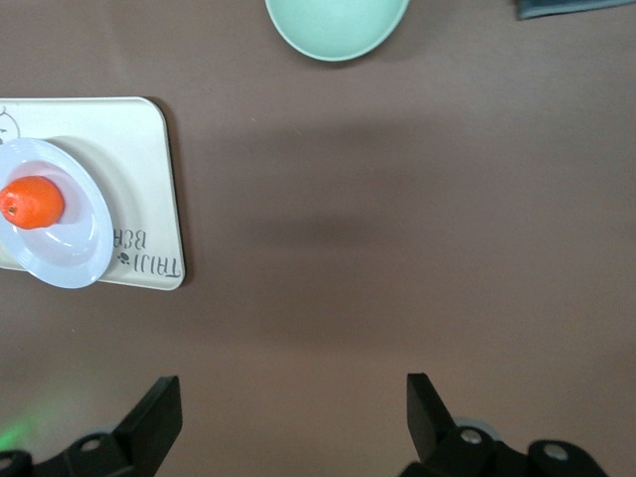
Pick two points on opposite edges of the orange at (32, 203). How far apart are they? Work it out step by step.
Physical span ~ 7.3 cm
Edges: (32, 176), (32, 228)
Span in the image = 228 - 176 = 52 px
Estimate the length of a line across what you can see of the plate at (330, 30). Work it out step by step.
Physical span ~ 10.9 cm
Edges: (278, 30), (393, 30)
Span in the image = 393 - 278 = 115 px
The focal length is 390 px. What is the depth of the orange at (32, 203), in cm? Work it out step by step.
Distance from the camera = focal length * physical span / span in the image = 390 * 7.3 / 52 = 54.8 cm
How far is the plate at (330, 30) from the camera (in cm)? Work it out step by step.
Distance from the camera = focal length * physical span / span in the image = 390 * 10.9 / 115 = 37.0 cm
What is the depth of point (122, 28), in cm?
45.8
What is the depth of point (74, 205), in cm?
56.6
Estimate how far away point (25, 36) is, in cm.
49.7
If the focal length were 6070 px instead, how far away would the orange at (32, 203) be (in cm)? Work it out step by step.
Distance from the camera = focal length * physical span / span in the image = 6070 * 7.3 / 52 = 852.1 cm
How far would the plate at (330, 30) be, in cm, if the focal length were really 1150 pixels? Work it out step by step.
Distance from the camera = focal length * physical span / span in the image = 1150 * 10.9 / 115 = 109.0 cm
